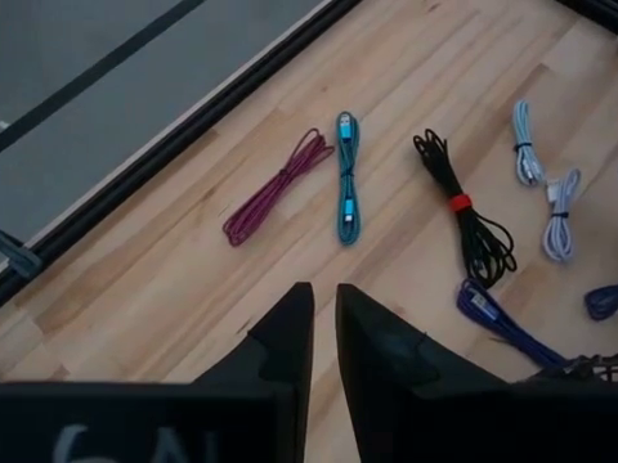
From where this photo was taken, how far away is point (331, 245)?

46.6 centimetres

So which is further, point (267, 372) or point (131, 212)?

point (131, 212)

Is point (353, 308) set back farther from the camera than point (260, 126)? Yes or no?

no

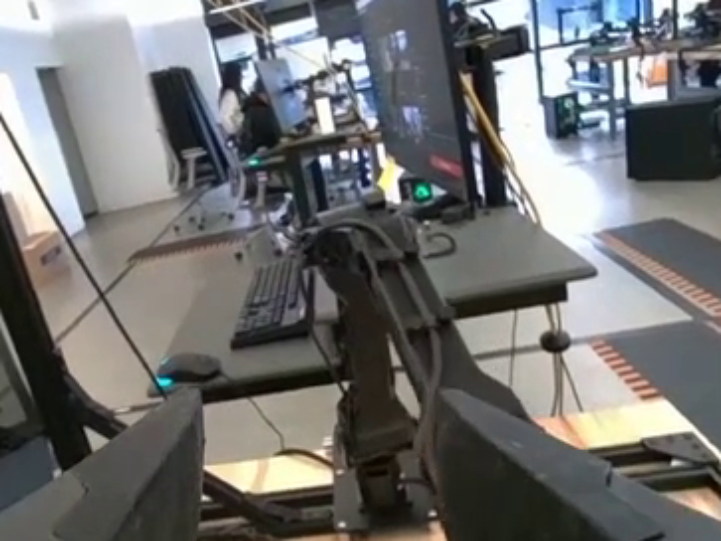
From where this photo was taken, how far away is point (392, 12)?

125.6 centimetres

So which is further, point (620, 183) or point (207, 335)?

point (620, 183)

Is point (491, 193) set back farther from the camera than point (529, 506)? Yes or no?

yes

